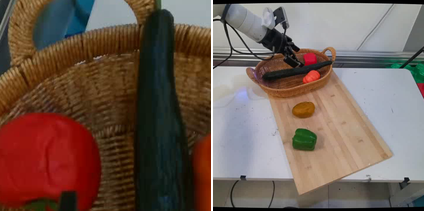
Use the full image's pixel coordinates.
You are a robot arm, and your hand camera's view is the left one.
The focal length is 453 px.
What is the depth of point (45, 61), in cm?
31.7
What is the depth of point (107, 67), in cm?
33.6
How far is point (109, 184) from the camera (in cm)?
33.5
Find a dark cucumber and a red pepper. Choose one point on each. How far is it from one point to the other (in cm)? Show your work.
Dark cucumber: pixel (161, 148), depth ≈ 26.4 cm
Red pepper: pixel (43, 161), depth ≈ 28.2 cm
Difference across the image ≈ 7.1 cm
Depth difference = 28.2 - 26.4 = 1.8 cm
Total distance = √(difference across the image² + depth difference²) = √(7.1² + 1.8²) = 7.3 cm
